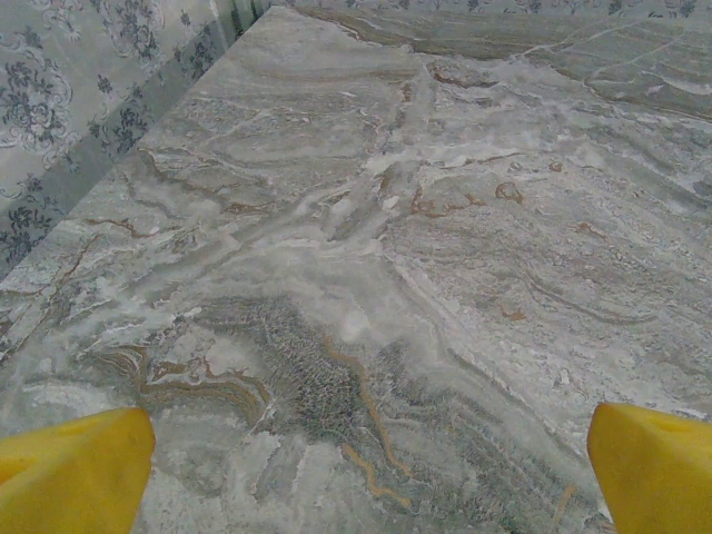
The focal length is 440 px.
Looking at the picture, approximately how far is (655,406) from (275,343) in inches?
5.70

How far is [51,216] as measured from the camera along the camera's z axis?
0.296 m

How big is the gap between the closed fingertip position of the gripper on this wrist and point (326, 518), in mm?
67

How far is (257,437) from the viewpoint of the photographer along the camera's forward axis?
0.522 feet

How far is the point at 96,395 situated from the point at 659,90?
352 millimetres

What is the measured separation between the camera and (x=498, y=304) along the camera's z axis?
0.608ft

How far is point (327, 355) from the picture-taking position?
0.177 metres

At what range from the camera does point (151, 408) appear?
170mm

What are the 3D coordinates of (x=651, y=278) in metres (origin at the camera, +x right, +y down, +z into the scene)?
(0.125, 0.005, 0.186)

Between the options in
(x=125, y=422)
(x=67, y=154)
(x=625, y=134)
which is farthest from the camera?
(x=67, y=154)

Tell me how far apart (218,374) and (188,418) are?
0.78 inches

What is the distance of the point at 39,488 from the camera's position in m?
0.064

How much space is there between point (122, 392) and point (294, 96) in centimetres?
22.2

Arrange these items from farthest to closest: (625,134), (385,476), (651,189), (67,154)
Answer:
(67,154)
(625,134)
(651,189)
(385,476)

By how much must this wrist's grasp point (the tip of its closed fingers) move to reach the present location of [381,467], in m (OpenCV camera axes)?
(0.005, 0.033, 0.056)

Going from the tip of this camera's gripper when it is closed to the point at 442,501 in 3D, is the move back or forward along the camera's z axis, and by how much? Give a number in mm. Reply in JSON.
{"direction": "forward", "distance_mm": 47}

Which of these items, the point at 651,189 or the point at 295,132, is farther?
the point at 295,132

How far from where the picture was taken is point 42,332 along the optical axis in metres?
0.198

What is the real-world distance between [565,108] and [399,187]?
0.124m

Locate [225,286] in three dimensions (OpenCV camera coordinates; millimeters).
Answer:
(-64, 9, 205)

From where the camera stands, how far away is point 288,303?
19.6 centimetres

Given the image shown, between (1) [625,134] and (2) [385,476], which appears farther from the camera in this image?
(1) [625,134]

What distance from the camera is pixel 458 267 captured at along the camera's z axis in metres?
0.200

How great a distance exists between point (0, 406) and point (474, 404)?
0.622 feet

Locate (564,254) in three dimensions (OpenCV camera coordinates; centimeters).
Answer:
(9.3, -0.6, 19.9)

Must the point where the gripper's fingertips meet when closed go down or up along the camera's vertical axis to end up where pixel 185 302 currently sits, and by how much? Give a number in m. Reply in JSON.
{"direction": "up", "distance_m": 0.019}
